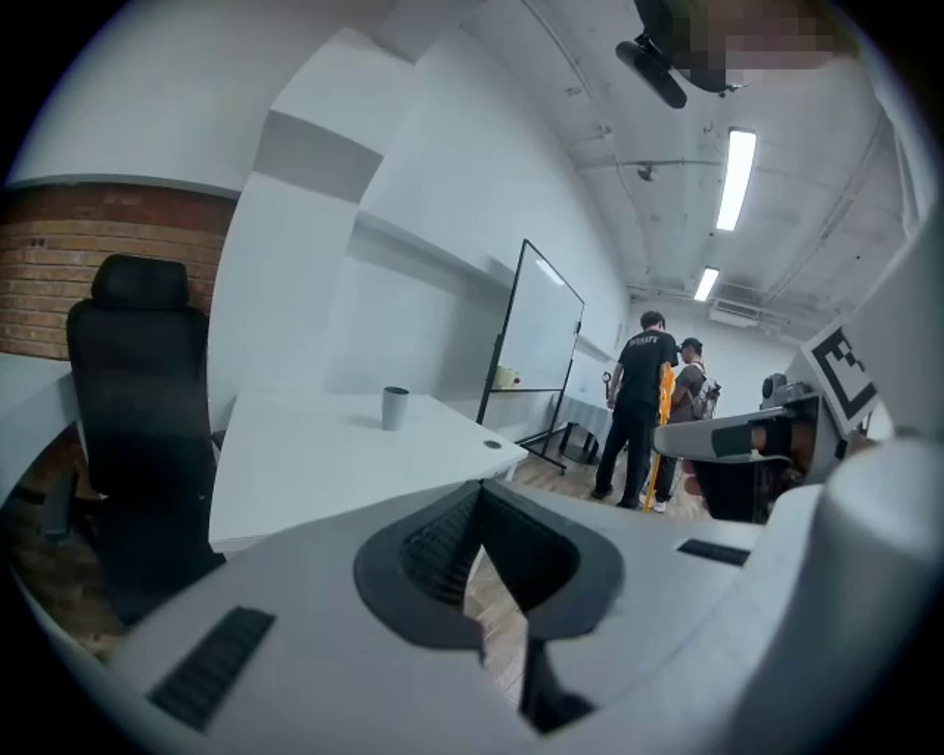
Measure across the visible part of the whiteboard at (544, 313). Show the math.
Actual size ~ 87.7 cm
Edge pixels: (527, 390), (555, 269)
Size in pixels = sqrt((555 - 527)**2 + (390 - 269)**2) = 124 px
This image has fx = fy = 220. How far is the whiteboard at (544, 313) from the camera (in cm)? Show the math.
Depth = focal length * actual size / size in pixels = 220 * 87.7 / 124 = 155.6 cm
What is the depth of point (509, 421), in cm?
207.8
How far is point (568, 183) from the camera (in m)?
1.601
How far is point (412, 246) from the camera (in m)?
1.008
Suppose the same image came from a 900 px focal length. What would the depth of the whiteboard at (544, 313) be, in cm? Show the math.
Depth = focal length * actual size / size in pixels = 900 * 87.7 / 124 = 636.5 cm
